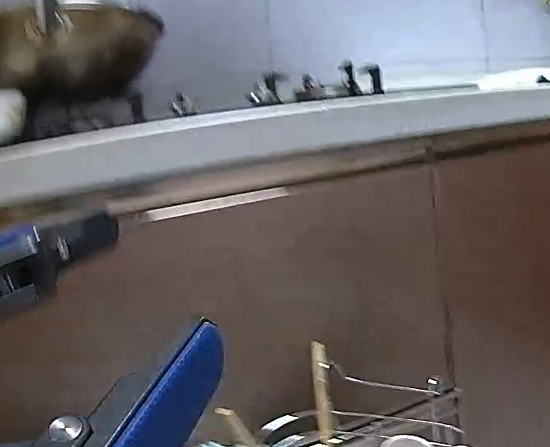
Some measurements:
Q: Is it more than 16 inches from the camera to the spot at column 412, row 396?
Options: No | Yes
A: Yes
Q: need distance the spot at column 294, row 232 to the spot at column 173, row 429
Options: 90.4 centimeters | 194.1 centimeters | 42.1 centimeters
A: 42.1 centimeters
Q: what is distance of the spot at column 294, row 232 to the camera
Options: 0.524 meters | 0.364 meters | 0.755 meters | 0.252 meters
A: 0.524 meters
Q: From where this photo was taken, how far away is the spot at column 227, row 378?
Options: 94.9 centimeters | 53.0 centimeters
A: 53.0 centimeters
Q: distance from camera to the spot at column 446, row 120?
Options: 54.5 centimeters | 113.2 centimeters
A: 54.5 centimeters
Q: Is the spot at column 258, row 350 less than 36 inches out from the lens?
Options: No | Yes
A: Yes
